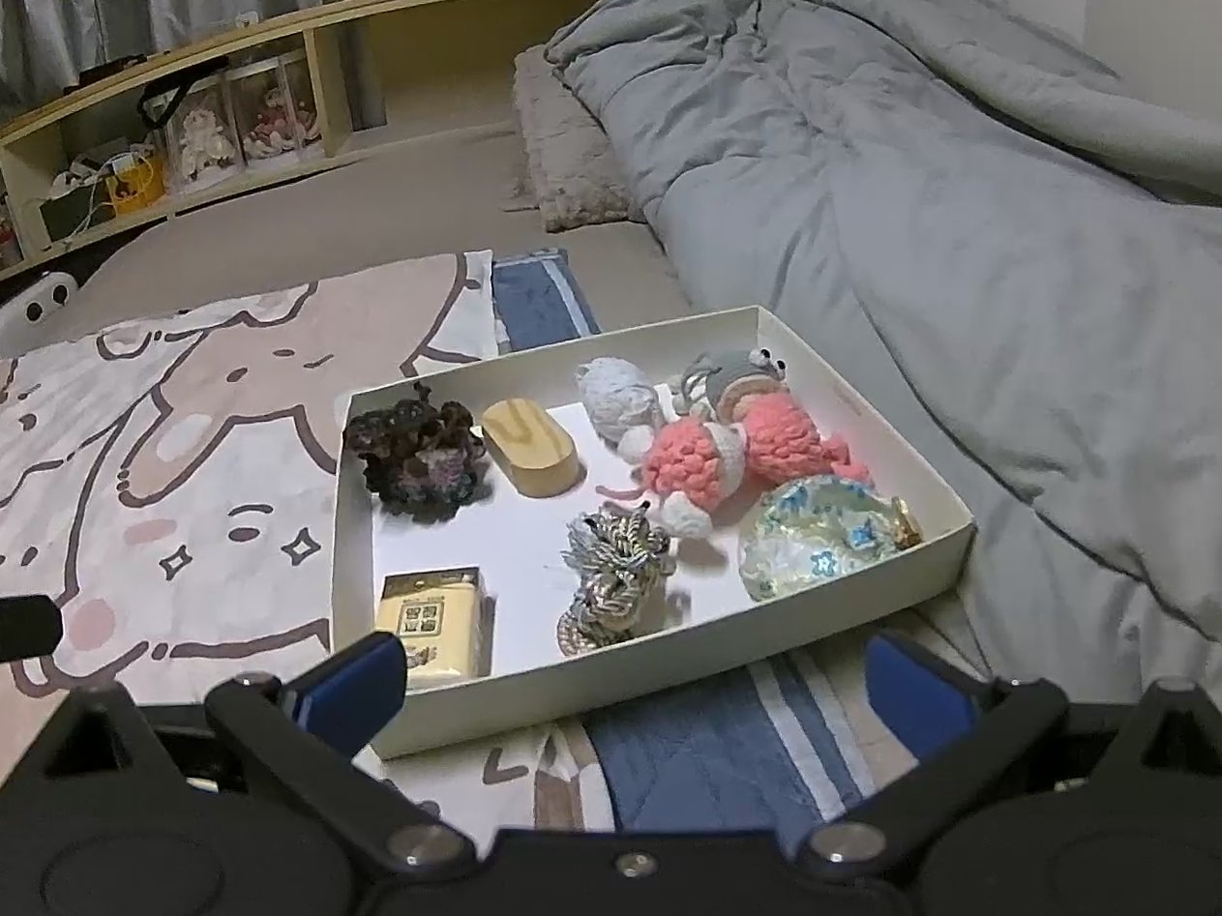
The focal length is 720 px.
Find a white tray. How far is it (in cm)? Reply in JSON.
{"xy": [947, 539], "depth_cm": 33.2}
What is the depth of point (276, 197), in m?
1.04
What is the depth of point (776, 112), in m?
0.71
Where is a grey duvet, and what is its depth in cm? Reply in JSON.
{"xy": [1063, 253], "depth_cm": 37.4}
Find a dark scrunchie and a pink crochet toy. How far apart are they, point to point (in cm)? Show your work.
Dark scrunchie: pixel (420, 457), depth ≈ 42.7 cm
Pink crochet toy: pixel (725, 457), depth ≈ 40.4 cm
Gap across the image ≈ 18.2 cm
Depth gap = 42.7 - 40.4 = 2.3 cm
Straight-line distance = sqrt(gap across the image^2 + depth gap^2) = sqrt(18.2^2 + 2.3^2) = 18.3 cm
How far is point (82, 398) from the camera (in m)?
0.60
